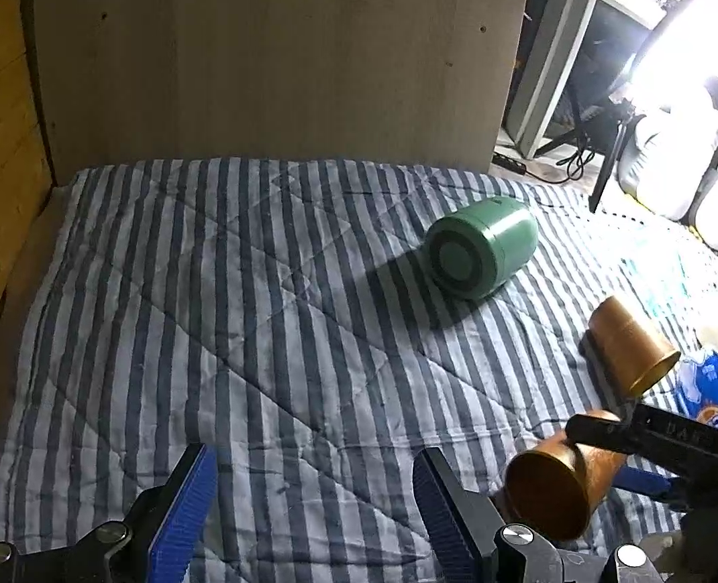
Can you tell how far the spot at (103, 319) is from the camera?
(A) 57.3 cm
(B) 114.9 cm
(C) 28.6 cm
C
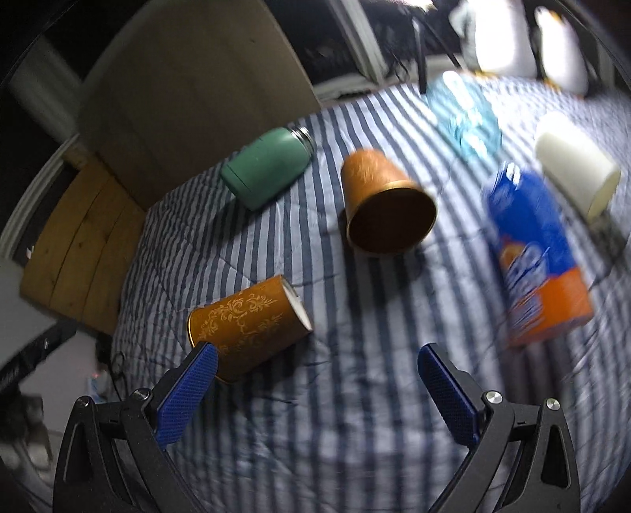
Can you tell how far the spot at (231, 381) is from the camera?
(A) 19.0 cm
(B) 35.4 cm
A
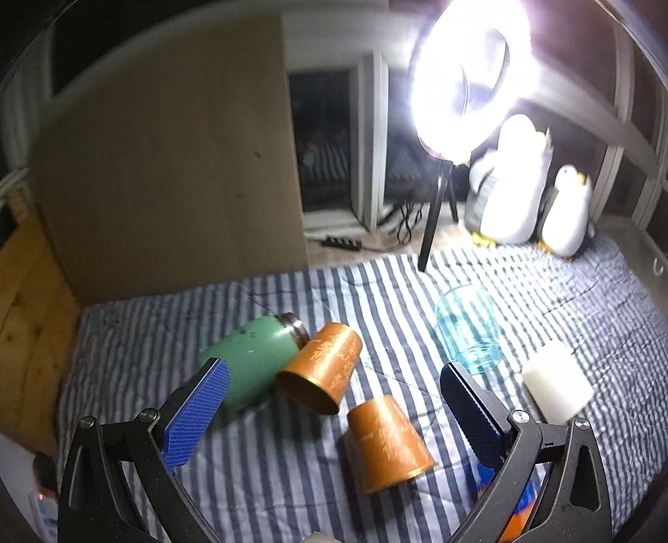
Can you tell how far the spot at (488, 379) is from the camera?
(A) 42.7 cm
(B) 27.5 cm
B
